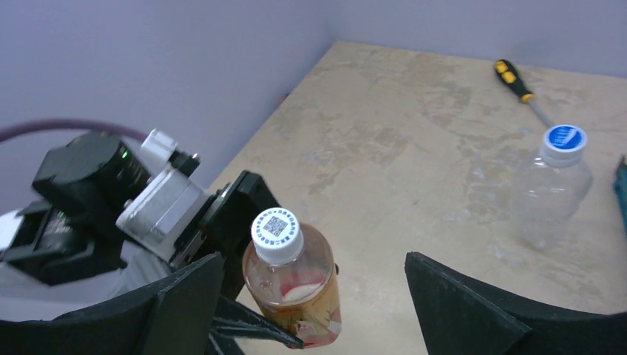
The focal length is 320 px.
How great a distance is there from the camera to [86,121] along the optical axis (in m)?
0.606

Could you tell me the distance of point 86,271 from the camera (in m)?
0.271

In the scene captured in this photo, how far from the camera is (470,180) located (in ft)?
1.689

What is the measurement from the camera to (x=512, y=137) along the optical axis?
0.521 m

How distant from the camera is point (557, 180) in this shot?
29.8 centimetres

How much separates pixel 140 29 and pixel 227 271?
0.565m

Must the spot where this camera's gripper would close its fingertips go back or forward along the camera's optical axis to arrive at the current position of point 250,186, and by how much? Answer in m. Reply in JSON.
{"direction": "forward", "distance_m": 0.116}

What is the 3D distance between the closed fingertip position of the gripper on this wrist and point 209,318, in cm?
4.9

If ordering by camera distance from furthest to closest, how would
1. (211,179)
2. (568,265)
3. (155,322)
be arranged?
(211,179), (568,265), (155,322)

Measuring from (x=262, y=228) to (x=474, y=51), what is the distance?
632mm

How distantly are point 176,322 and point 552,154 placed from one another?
316 millimetres

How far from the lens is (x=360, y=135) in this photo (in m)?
0.673

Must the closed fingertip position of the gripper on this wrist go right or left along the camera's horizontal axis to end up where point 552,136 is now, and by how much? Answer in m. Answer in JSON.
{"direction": "right", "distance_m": 0.208}

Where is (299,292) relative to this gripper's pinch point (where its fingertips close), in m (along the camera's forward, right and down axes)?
(0.071, -0.011, 0.039)

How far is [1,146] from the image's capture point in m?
0.545

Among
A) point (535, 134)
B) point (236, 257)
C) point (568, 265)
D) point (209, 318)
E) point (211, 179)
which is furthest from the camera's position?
point (211, 179)

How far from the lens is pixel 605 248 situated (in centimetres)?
39.1

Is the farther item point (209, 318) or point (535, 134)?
point (535, 134)

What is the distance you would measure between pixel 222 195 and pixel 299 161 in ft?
1.483

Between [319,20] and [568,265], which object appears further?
[319,20]

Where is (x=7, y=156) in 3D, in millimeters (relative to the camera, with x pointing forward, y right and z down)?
(554, -544, -44)

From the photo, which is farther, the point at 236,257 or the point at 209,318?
the point at 236,257

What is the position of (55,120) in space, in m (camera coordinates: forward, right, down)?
(0.577, -0.481, -0.110)

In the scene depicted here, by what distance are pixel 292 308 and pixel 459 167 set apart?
416 mm

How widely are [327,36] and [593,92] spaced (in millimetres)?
639

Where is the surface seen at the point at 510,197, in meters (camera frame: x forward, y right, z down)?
(0.473, 0.285, 0.024)

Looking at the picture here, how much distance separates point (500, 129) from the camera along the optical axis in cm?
53.7
